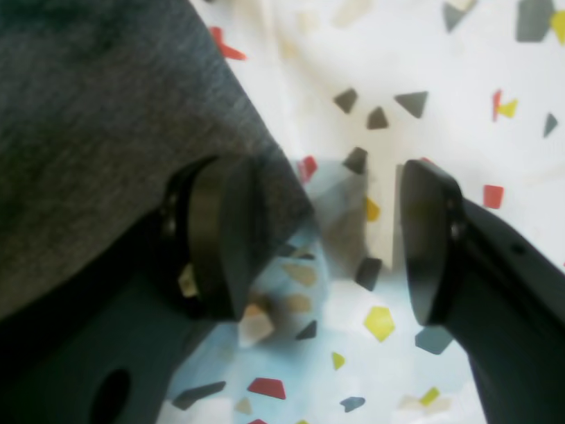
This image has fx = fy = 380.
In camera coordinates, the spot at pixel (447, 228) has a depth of 0.077m.
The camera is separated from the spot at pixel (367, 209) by 0.121m.
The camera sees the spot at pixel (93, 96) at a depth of 0.110m.
